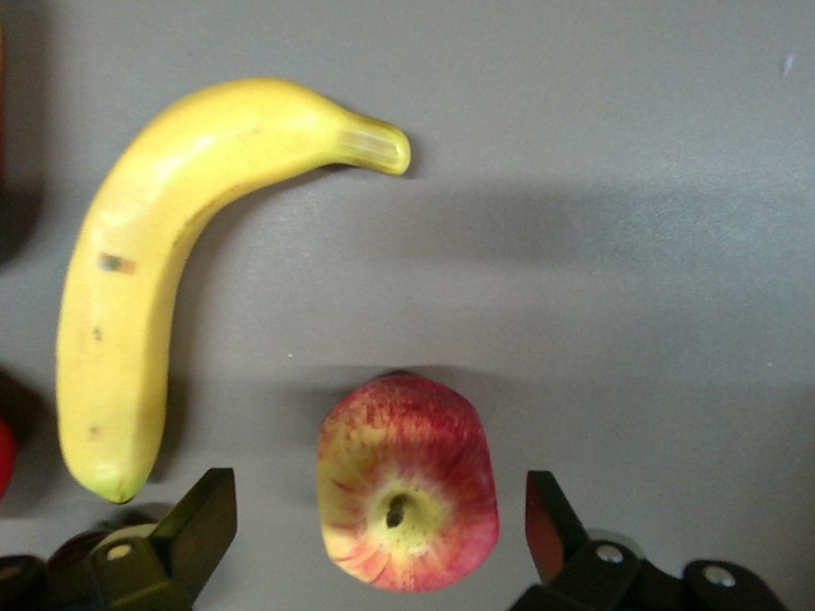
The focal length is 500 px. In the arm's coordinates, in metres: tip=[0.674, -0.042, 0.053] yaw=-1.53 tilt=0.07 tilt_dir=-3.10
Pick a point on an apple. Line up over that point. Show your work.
Apple: pixel (405, 484)
Going straight down, the gripper lands at: (380, 497)
Gap right in the picture ≈ 0.008 m
Gap up in the picture ≈ 0.007 m
Picture right, in the arm's axes = (cos(yaw), sin(yaw)) = (cos(-1.53), sin(-1.53)) = (0.041, -0.999)
Picture up, in the arm's axes = (-sin(yaw), cos(yaw)) = (0.999, 0.041)
Move = gap right × picture right + gap up × picture up = 0.008 × (0.041, -0.999) + 0.007 × (0.999, 0.041) = (0.007, -0.008) m
Target = tip + move = (0.674, -0.042) + (0.007, -0.008) = (0.681, -0.050) m
Distance to move = √(0.007² + (-0.008)²) = 0.011 m
Already lined up (within 0.02 m)? 0.011 < 0.02, so yes
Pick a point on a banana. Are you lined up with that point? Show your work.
Banana: pixel (238, 136)
Going straight down, the gripper lands at: (380, 497)
Gap right in the picture ≈ -0.046 m
Gap up in the picture ≈ 0.120 m
Picture right, in the arm's axes = (cos(yaw), sin(yaw)) = (cos(-1.53), sin(-1.53)) = (0.041, -0.999)
Picture up, in the arm's axes = (-sin(yaw), cos(yaw)) = (0.999, 0.041)
Move = gap right × picture right + gap up × picture up = -0.046 × (0.041, -0.999) + 0.120 × (0.999, 0.041) = (0.118, 0.051) m
Target = tip + move = (0.674, -0.042) + (0.118, 0.051) = (0.792, 0.009) m
Distance to move = √(0.118² + 0.051²) = 0.129 m
Lined up (within 0.02 m)? 0.129 ≥ 0.02, so no
